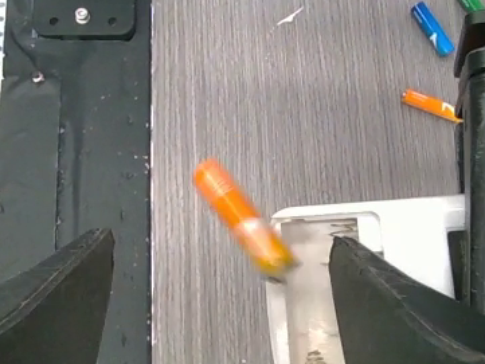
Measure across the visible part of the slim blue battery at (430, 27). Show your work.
True size ≈ 4.4 cm
Edge pixels: (415, 4), (449, 54)
Size in the image = √((449 − 415)² + (54 − 4)²) = 60 px
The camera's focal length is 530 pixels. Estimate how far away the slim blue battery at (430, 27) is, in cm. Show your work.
Distance from the camera = focal length × true size / size in the image = 530 × 4.4 / 60 = 38.9 cm
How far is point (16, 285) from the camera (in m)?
0.099
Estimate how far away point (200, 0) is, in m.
0.378
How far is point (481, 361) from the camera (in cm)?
6.1
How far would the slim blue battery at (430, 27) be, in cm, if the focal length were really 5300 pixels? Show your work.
Distance from the camera = focal length × true size / size in the image = 5300 × 4.4 / 60 = 388.7 cm
